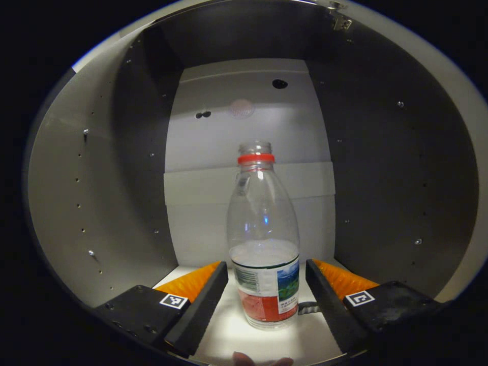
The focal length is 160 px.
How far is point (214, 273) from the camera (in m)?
0.118
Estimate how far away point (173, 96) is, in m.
0.308
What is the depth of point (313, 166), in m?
0.293
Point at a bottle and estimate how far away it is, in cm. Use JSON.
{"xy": [263, 239], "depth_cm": 11.0}
